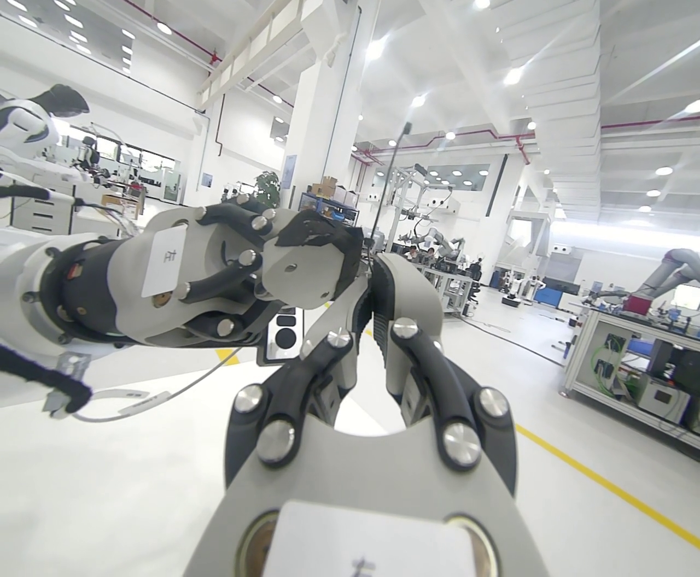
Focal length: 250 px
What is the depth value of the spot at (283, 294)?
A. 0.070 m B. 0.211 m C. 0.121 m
C. 0.121 m
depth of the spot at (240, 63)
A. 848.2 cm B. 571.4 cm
B. 571.4 cm
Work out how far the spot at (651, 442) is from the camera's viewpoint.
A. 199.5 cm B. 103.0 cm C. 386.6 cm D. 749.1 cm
A. 199.5 cm
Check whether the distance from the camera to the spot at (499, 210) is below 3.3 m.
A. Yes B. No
B. No
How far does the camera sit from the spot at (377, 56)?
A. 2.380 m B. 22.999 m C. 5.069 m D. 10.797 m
C. 5.069 m
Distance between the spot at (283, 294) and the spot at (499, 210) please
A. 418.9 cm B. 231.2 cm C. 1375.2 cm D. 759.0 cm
D. 759.0 cm
